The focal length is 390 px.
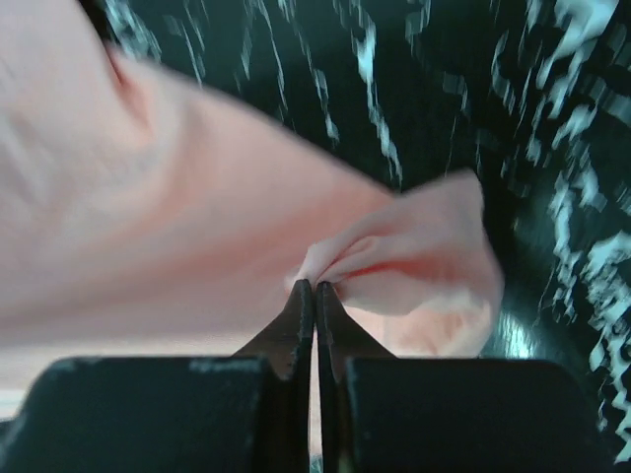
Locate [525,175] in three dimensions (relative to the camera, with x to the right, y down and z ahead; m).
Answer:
(0.127, -0.040, 0.238)

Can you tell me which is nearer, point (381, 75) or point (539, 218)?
point (539, 218)

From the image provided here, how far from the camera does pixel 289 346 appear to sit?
8.5 cm

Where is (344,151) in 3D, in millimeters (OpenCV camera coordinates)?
(18, -66, 284)

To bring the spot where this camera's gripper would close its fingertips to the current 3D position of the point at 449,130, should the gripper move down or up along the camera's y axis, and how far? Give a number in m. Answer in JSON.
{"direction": "up", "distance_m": 0.091}

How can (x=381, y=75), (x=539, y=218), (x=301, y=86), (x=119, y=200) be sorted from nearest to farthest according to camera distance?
1. (x=539, y=218)
2. (x=381, y=75)
3. (x=301, y=86)
4. (x=119, y=200)

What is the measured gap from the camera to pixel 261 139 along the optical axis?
0.988 ft

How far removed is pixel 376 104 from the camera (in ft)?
0.88

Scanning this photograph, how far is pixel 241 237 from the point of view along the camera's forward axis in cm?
30.4

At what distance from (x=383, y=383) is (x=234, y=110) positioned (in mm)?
310

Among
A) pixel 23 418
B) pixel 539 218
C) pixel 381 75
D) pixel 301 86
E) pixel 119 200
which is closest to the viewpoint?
pixel 23 418

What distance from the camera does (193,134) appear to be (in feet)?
1.01

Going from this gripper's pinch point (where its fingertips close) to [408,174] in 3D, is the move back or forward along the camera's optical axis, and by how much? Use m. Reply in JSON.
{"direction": "forward", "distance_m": 0.118}

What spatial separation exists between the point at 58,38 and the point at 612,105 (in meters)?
0.43

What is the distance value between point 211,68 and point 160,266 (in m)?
0.17

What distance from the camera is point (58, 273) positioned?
34.9cm

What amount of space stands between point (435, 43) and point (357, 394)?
0.860 ft

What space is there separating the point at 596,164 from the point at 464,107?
0.271 feet

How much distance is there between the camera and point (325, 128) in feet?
0.94

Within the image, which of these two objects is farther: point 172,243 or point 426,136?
point 172,243

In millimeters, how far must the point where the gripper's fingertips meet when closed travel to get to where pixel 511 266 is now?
162

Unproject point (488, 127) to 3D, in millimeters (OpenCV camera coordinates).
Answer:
(106, -71, 241)

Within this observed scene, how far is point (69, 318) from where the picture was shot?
0.34 meters

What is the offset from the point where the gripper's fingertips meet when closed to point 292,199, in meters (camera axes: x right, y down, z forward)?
(-0.019, -0.050, 0.143)

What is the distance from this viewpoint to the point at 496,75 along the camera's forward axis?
9.23 inches

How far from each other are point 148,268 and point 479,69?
0.959 feet

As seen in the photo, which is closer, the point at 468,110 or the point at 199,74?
the point at 468,110
